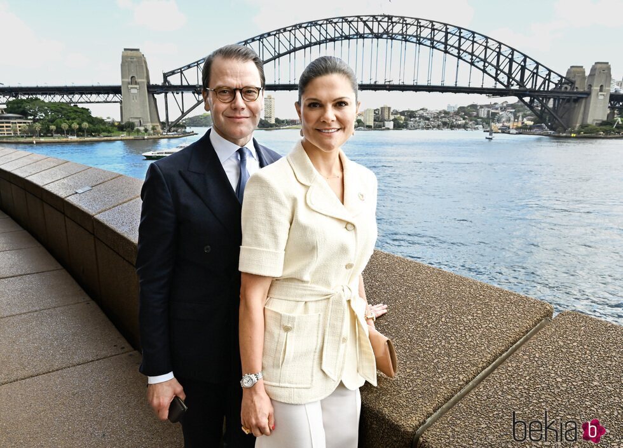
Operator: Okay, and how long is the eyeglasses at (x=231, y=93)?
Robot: 14cm
